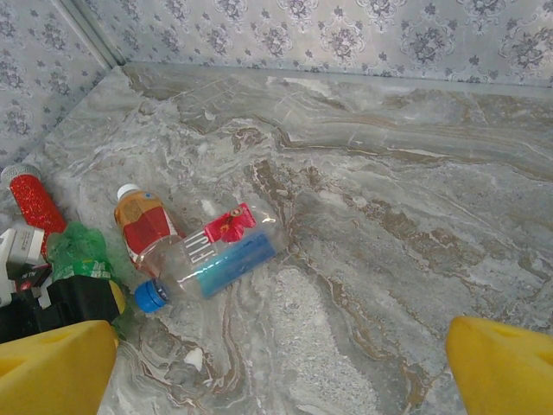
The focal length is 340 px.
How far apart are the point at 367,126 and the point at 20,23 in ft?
2.125

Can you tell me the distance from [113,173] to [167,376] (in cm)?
32.7

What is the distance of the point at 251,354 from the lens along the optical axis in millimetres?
314

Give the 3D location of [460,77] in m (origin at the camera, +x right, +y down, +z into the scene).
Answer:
(0.243, -0.174, 0.445)

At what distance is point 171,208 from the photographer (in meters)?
0.445

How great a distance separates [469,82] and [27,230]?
0.534 m

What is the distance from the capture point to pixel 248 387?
29.8 centimetres

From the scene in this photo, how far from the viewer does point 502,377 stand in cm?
7.3

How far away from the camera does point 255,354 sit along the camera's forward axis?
0.313m

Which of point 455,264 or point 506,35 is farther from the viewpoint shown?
point 506,35

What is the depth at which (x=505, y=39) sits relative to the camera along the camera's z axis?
386 millimetres

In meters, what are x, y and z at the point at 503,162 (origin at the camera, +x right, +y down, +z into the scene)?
(0.236, -0.047, 0.350)

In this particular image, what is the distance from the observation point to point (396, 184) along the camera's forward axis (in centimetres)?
37.1

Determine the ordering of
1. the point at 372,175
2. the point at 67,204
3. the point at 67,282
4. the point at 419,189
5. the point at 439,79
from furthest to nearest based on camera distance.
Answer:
the point at 67,204, the point at 439,79, the point at 372,175, the point at 419,189, the point at 67,282

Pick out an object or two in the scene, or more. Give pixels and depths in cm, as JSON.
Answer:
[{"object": "grey marbled desk", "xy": [389, 215], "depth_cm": 35.3}, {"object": "slim red rough-surfaced bottle", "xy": [34, 199], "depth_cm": 47.6}]

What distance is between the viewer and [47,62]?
657 millimetres

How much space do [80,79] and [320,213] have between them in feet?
2.124

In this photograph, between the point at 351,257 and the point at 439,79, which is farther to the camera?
the point at 439,79
